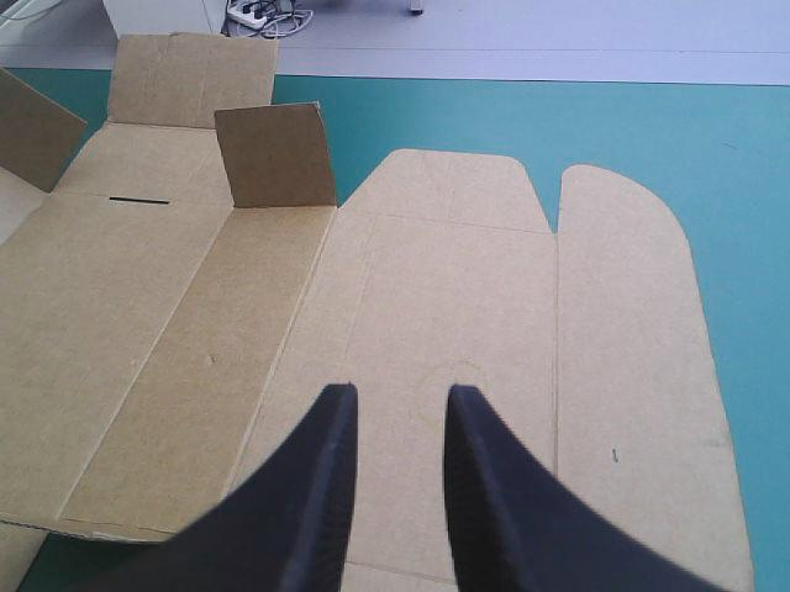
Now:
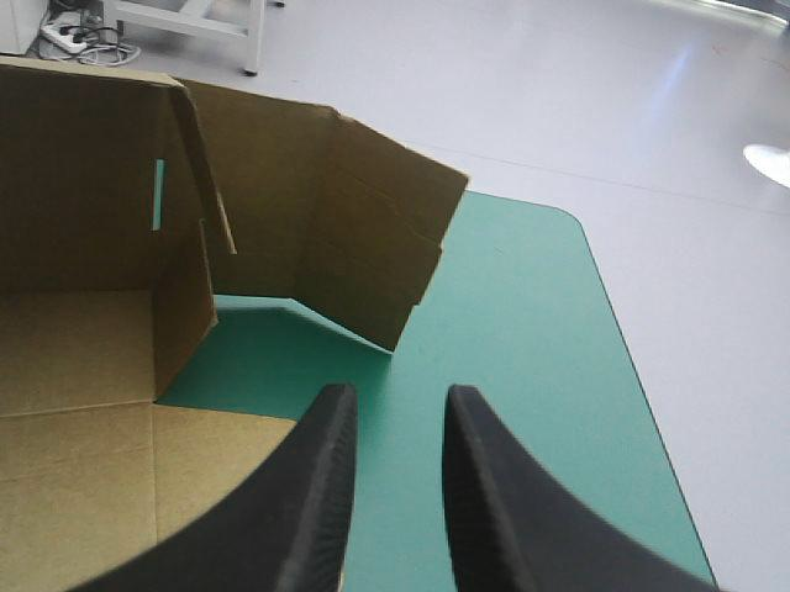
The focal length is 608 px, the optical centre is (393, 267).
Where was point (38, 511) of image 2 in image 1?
hidden
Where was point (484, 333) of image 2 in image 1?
[722, 238]
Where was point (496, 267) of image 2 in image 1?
[728, 163]
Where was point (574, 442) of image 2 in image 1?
out of view
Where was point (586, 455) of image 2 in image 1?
out of view
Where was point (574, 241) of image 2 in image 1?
out of view
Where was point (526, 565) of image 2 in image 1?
on the gripper
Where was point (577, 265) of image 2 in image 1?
out of view
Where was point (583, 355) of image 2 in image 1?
out of view
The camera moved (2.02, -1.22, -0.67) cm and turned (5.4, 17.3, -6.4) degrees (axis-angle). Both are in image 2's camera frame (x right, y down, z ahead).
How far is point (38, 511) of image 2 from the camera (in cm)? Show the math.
Match in image 1: hidden, so can't triangulate
Depth ≈ 34.6 cm
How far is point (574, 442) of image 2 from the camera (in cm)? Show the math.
Match in image 1: out of view, so can't triangulate
Depth ≈ 46.9 cm
